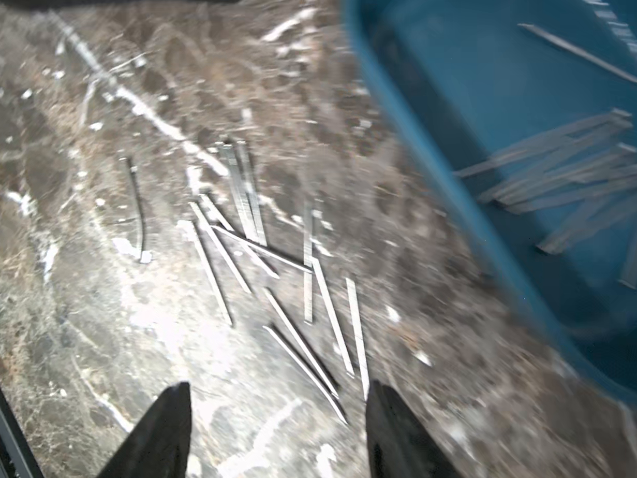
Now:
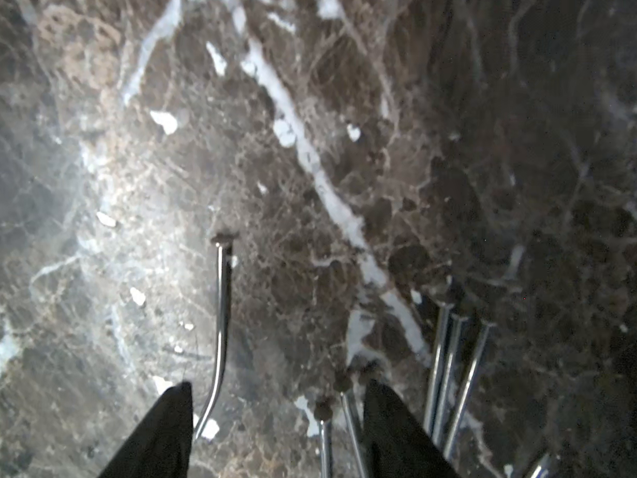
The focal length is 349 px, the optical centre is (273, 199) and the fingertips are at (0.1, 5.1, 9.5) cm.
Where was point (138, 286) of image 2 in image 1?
[99, 197]
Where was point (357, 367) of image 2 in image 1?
[200, 194]
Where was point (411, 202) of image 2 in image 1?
[194, 112]
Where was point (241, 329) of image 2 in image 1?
[145, 198]
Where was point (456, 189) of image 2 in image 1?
[210, 99]
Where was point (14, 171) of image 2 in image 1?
[47, 170]
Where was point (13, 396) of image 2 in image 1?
[57, 276]
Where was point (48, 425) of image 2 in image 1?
[74, 286]
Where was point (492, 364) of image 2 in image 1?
[260, 165]
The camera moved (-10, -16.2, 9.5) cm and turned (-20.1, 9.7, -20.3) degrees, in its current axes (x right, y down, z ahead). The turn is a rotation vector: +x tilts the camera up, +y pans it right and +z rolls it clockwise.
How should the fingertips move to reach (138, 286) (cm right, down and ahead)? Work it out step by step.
Match in image 1: (99, 197)
Lens distortion: small
Corrected for the turn = (99, 197) rotated by (20.1, -9.7, 20.3) degrees = (33, -26)
Parallax in y = -26 − 286 = -312 px
Pixels from centre = -26 − 199 = -225 px
Depth = (focal length × move down − pixels from centre × move ahead) / parallax = (349 × (-16.2) − (-225) × 9.5) / (-312) = (-5653.8 − (-2137.5)) / (-312) = -3516.3 / (-312) = 11.3 cm
Right of the camera ≈ -4.3 cm
Down from the camera ≈ 2.6 cm
From the fingertips = (right, down, depth) − fingertips = (-4.3, 2.6, 11.3) − (0.1, 5.1, 9.5) = (-4.4, -2.5, 1.8) cm
Would closing now pinch that exact spot? no
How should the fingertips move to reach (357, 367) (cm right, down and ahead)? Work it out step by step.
Match in image 1: (200, 194)
Lens distortion: small
Corrected for the turn = (200, 194) rotated by (20.1, -9.7, 20.3) degrees = (158, 23)
Parallax in y = 23 − 367 = -344 px
Pixels from centre = 23 − 199 = -176 px
Depth = (focal length × move down − pixels from centre × move ahead) / parallax = (349 × (-16.2) − (-176) × 9.5) / (-344) = (-5653.8 − (-1672)) / (-344) = -3981.8 / (-344) = 11.6 cm
Right of the camera ≈ 2.8 cm
Down from the camera ≈ 5.2 cm
From the fingertips = (right, down, depth) − fingertips = (2.8, 5.2, 11.6) − (0.1, 5.1, 9.5) = (2.7, 0.1, 2.1) cm
Would closing now pinch that exact spot? no
